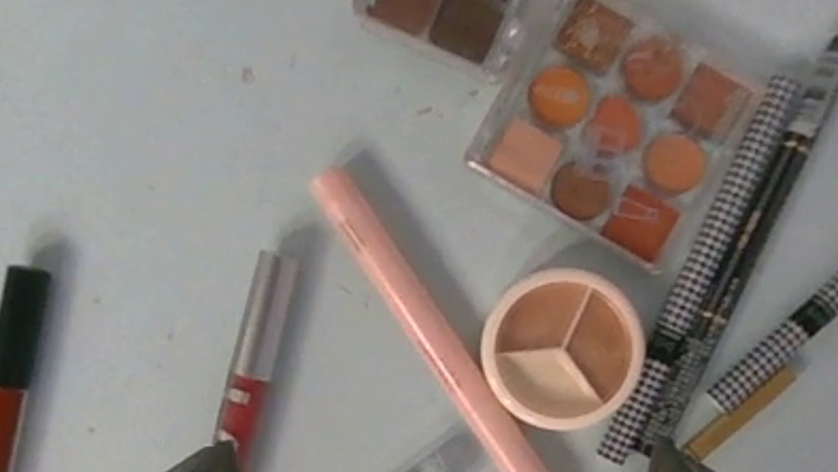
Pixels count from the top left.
**Question:** If the robot picked up the red gloss tube at pixel column 273, row 275, which way would it have to carry it in the image to reach the round compact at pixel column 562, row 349, down or up?
**Answer:** Down.

**Question:** Going by the photo, to move the round compact to where the red gloss tube at pixel column 273, row 275 is, would you go right or left?
**Answer:** Left.

**Question:** right or left: where does the red gloss tube at pixel column 273, row 275 have to go to get to the makeup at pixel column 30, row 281?
**Answer:** Left.

**Question:** In the photo, does the makeup lie right or left of the pale pink tube at pixel column 437, row 341?
**Answer:** Left.

